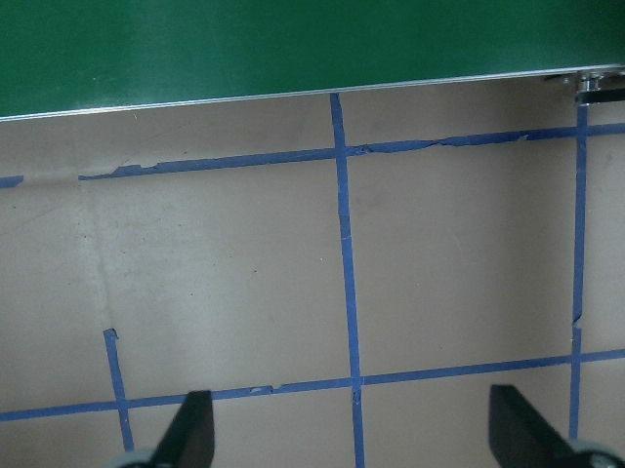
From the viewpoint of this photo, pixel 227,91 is 35.4 centimeters away.
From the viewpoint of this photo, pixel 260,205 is 44.5 centimeters away.
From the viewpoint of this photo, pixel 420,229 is 45.7 centimeters away.
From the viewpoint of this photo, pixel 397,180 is 44.7 centimeters away.
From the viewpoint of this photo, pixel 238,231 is 44.9 centimeters away.
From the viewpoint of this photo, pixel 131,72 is 34.9 centimeters away.
